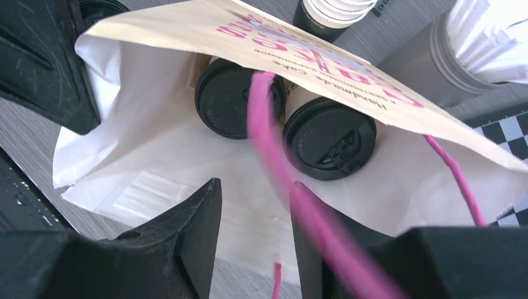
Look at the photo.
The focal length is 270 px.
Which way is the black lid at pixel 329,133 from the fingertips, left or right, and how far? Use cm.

6.6 cm to the right.

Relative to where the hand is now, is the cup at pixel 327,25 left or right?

Right.

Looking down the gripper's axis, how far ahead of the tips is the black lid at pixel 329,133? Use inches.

Around 3.5 in.

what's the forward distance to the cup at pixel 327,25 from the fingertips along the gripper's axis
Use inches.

Around 9.5 in.

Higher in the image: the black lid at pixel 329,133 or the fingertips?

The black lid at pixel 329,133.

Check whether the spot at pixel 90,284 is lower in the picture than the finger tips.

Yes.

